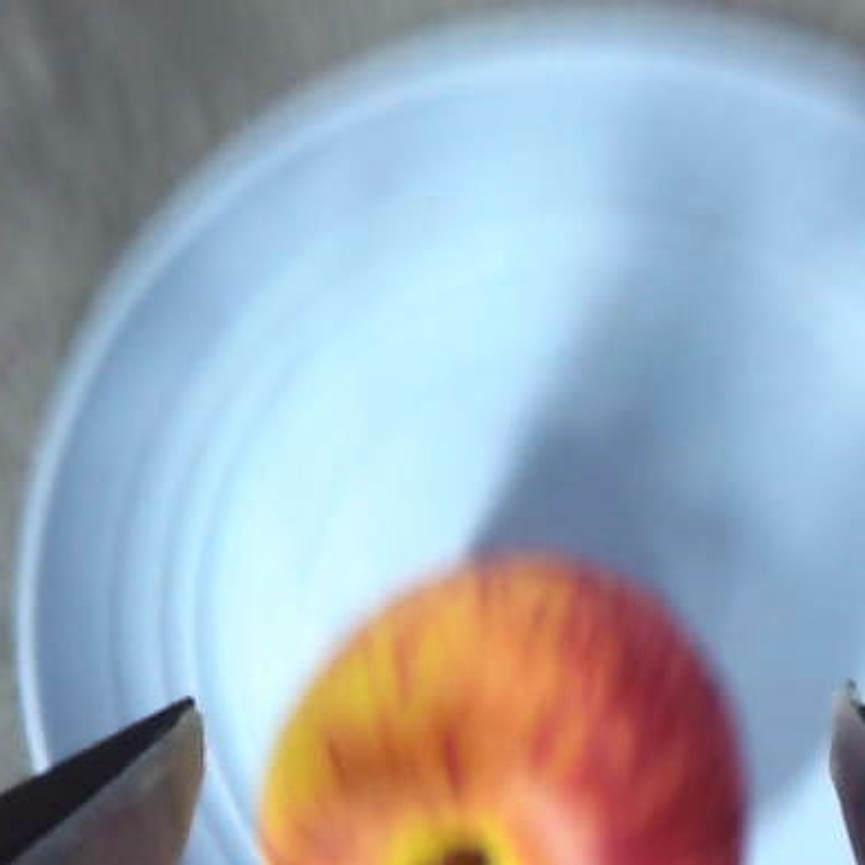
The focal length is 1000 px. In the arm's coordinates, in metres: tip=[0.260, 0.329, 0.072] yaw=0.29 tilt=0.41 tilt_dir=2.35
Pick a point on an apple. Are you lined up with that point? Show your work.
Apple: pixel (511, 803)
Where the gripper would land: (527, 726)
Gap right in the image ≈ -0.002 m
Gap up in the image ≈ -0.009 m
Image right, in the arm's axes = (cos(yaw), sin(yaw)) = (cos(0.29), sin(0.29)) = (0.958, 0.286)
Image up, in the arm's axes = (-sin(yaw), cos(yaw)) = (-0.286, 0.958)
Move = gap right × image right + gap up × image up = -0.002 × (0.958, 0.286) + (-0.009) × (-0.286, 0.958) = (0.001, -0.009) m
Target = tip + move = (0.260, 0.329) + (0.001, -0.009) = (0.261, 0.320) m
Length of the move = √(0.001² + (-0.009)²) = 0.009 m
Lined up (within 0.02 m)? 0.009 < 0.02, so yes
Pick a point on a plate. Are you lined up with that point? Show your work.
Plate: pixel (689, 337)
Where the gripper would land: (527, 726)
Gap right in the image ≈ 0.019 m
Gap up in the image ≈ 0.060 m
Image right, in the arm's axes = (cos(yaw), sin(yaw)) = (cos(0.29), sin(0.29)) = (0.958, 0.286)
Image up, in the arm's axes = (-sin(yaw), cos(yaw)) = (-0.286, 0.958)
Move = gap right × image right + gap up × image up = 0.019 × (0.958, 0.286) + 0.060 × (-0.286, 0.958) = (0.001, 0.063) m
Target = tip + move = (0.260, 0.329) + (0.001, 0.063) = (0.261, 0.392) m
Length of the move = √(0.001² + 0.063²) = 0.063 m
Lined up (within 0.02 m)? 0.063 ≥ 0.02, so no
